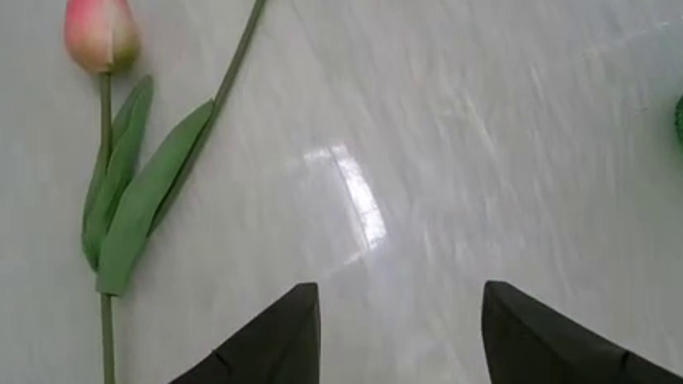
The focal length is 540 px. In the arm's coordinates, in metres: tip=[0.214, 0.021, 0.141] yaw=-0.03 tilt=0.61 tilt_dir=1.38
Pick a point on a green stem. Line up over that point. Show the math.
Green stem: at (106, 75)
Going straight down, the gripper lands at: (337, 332)
Gap right in the image ~ -0.114 m
Gap up in the image ~ 0.118 m
Image right, in the arm's axes = (cos(yaw), sin(yaw)) = (cos(-0.03), sin(-0.03)) = (1.000, -0.030)
Image up, in the arm's axes = (-sin(yaw), cos(yaw)) = (0.030, 1.000)
Move = gap right * image right + gap up * image up = -0.114 * (1.000, -0.030) + 0.118 * (0.030, 1.000) = (-0.110, 0.121) m
Goal = tip + move = (0.214, 0.021) + (-0.110, 0.121) = (0.104, 0.142) m
Distance to move = sqrt((-0.110)**2 + 0.121**2) = 0.164 m
Lined up to begin with (within 0.02 m)? 0.164 >= 0.02, so no
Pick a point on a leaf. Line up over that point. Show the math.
Leaf: at (139, 212)
Going straight down, the gripper lands at: (337, 332)
Gap right in the image ~ -0.092 m
Gap up in the image ~ 0.051 m
Image right, in the arm's axes = (cos(yaw), sin(yaw)) = (cos(-0.03), sin(-0.03)) = (1.000, -0.030)
Image up, in the arm's axes = (-sin(yaw), cos(yaw)) = (0.030, 1.000)
Move = gap right * image right + gap up * image up = -0.092 * (1.000, -0.030) + 0.051 * (0.030, 1.000) = (-0.090, 0.054) m
Goal = tip + move = (0.214, 0.021) + (-0.090, 0.054) = (0.124, 0.075) m
Distance to move = sqrt((-0.090)**2 + 0.054**2) = 0.105 m
Lined up to begin with (within 0.02 m)? 0.105 >= 0.02, so no
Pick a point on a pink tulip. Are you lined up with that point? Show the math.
Pink tulip: at (100, 22)
Going straight down, the gripper lands at: (337, 332)
Gap right in the image ~ -0.111 m
Gap up in the image ~ 0.132 m
Image right, in the arm's axes = (cos(yaw), sin(yaw)) = (cos(-0.03), sin(-0.03)) = (1.000, -0.030)
Image up, in the arm's axes = (-sin(yaw), cos(yaw)) = (0.030, 1.000)
Move = gap right * image right + gap up * image up = -0.111 * (1.000, -0.030) + 0.132 * (0.030, 1.000) = (-0.107, 0.135) m
Goal = tip + move = (0.214, 0.021) + (-0.107, 0.135) = (0.107, 0.156) m
Distance to move = sqrt((-0.107)**2 + 0.135**2) = 0.172 m
Lined up (within 0.02 m)? 0.172 >= 0.02, so no
